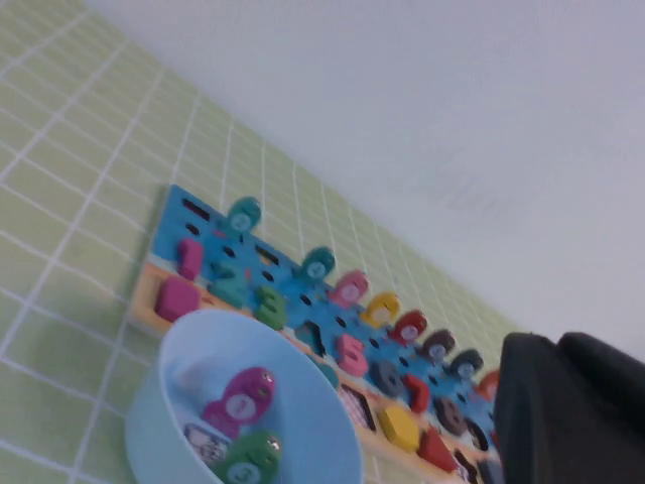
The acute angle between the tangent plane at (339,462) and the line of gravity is 19 deg.
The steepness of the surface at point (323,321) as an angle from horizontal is 1 deg.
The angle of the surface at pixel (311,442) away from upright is 20 deg.
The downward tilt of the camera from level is 19 deg.
